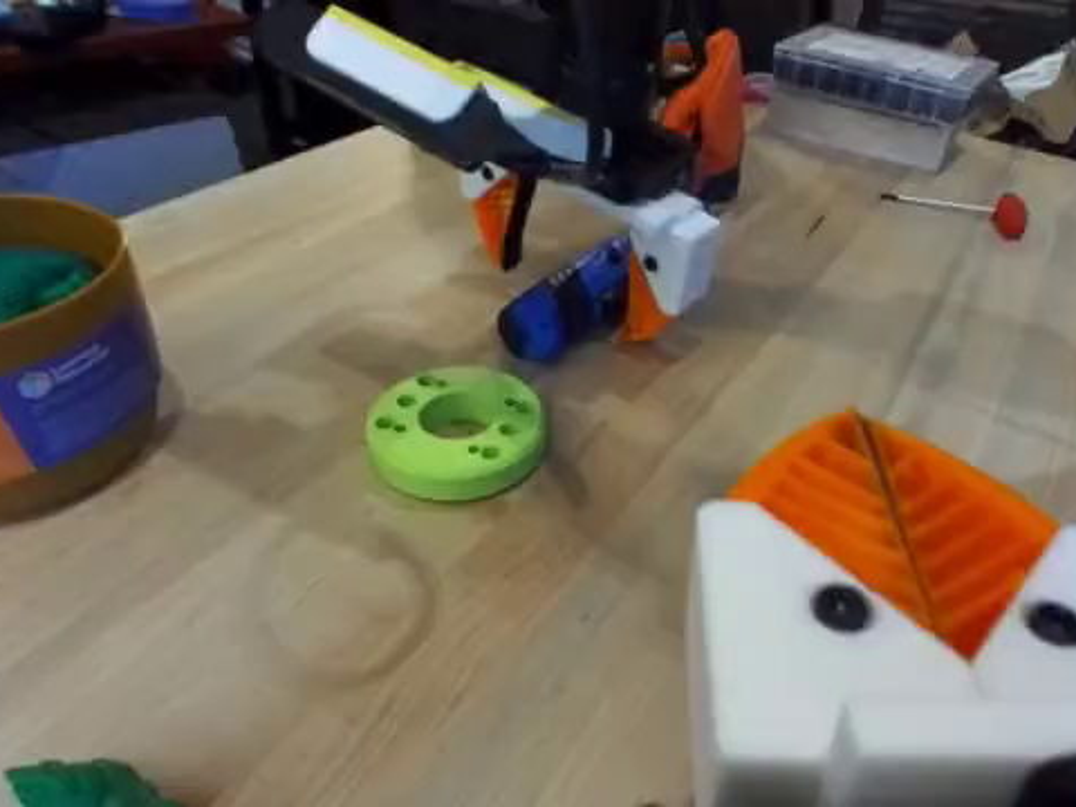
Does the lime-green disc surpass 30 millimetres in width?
Yes
